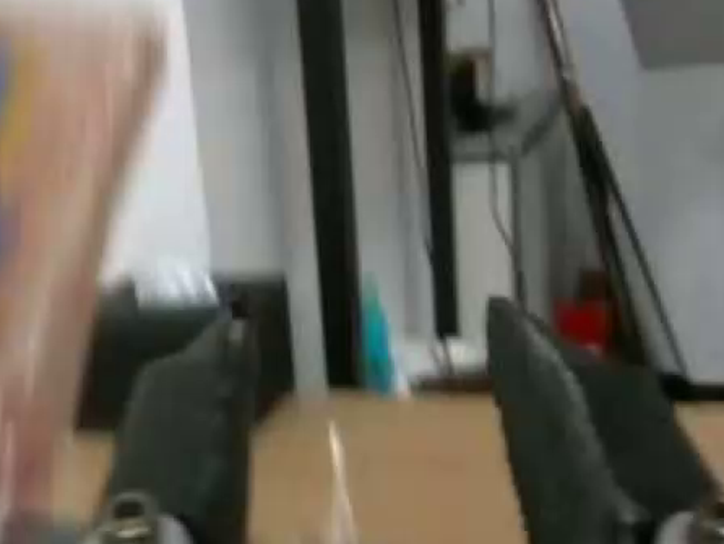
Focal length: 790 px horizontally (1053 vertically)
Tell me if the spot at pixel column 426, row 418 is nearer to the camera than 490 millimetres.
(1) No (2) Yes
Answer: 1
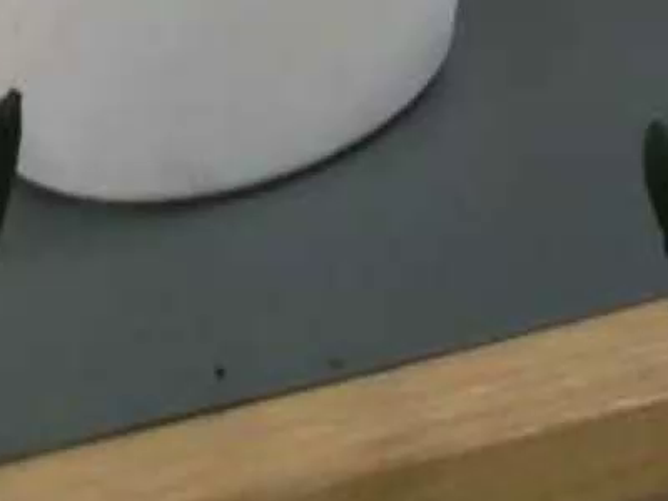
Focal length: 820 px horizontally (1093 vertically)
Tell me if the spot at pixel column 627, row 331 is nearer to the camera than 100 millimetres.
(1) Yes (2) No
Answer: 2
